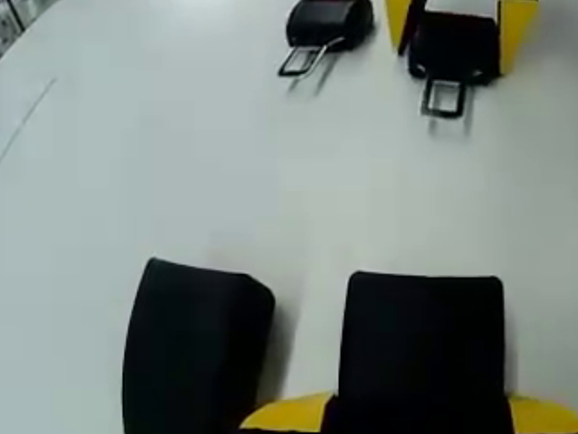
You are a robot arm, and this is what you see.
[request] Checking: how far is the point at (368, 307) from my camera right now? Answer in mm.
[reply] 103 millimetres.
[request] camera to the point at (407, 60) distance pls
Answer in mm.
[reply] 206 millimetres.
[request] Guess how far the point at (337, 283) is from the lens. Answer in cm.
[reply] 14.7 centimetres.
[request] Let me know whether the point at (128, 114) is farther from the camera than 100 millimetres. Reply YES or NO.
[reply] YES.
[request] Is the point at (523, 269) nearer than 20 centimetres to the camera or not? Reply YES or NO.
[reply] YES.
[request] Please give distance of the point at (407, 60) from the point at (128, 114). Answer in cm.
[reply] 19.5 centimetres.
